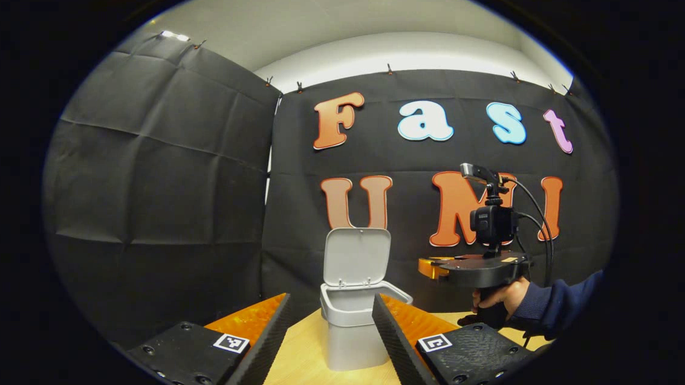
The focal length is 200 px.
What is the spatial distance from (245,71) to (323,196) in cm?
111.0

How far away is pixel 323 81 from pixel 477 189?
128.2 cm

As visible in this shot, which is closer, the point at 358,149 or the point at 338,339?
the point at 338,339

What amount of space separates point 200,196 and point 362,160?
0.777m

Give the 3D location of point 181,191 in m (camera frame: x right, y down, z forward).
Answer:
(-0.671, -0.018, 0.606)

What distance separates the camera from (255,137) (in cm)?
104.1

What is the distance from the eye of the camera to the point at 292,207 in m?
0.987

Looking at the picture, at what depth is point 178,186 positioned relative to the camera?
0.592m

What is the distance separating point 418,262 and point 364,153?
612 millimetres

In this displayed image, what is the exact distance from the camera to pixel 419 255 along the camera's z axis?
0.727 m

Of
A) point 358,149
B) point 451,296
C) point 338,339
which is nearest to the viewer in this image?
point 338,339

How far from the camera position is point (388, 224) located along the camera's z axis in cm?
79.4

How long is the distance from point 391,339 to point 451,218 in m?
0.732

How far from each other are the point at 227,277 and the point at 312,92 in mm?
1396

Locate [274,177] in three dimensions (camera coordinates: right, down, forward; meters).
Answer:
(-0.387, -0.102, 1.059)

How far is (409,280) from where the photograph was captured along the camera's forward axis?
0.726 meters

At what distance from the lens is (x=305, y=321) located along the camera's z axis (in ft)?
1.967

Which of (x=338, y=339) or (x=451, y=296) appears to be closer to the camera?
(x=338, y=339)

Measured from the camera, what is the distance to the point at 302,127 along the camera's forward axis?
1.106 metres

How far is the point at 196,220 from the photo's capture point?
2.148 ft

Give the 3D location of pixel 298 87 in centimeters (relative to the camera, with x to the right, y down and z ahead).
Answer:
(-33.9, -98.5, 133.9)

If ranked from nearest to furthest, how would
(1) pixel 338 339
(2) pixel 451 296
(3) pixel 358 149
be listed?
(1) pixel 338 339
(2) pixel 451 296
(3) pixel 358 149

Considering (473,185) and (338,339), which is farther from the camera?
(473,185)
